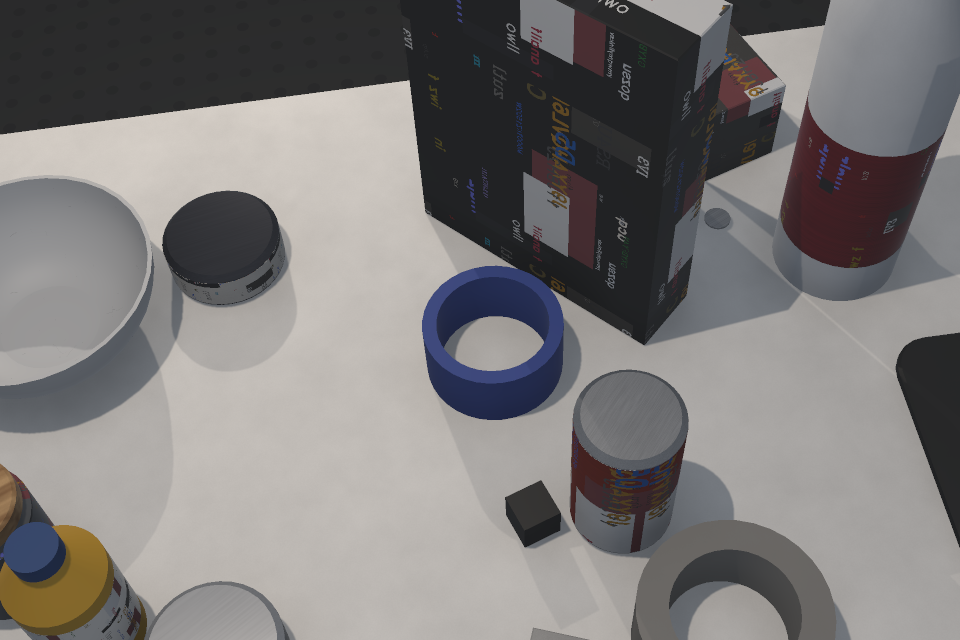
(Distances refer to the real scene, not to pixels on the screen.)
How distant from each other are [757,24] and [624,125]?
1478 mm

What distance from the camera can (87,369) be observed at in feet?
2.787

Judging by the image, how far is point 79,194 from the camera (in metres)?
0.934

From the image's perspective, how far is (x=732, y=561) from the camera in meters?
0.779

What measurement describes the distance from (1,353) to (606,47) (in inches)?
19.40

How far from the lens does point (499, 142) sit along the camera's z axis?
0.844m

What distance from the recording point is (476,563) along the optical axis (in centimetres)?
81.8

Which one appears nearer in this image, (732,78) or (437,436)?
(437,436)

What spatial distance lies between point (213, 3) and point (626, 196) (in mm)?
1586

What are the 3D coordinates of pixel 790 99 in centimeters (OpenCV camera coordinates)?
(24.8, -17.6, 103.0)

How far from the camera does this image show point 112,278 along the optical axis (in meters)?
0.943

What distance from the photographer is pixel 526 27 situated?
2.430 feet

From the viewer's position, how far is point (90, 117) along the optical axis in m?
2.068

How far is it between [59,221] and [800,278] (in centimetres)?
54.1

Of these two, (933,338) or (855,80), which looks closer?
(855,80)

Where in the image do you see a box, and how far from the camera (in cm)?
(572, 139), 78.8 cm

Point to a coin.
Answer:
[717,218]

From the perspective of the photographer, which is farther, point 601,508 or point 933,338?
point 933,338

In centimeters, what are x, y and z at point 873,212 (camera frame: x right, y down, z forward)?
(25.5, -7.0, 83.6)
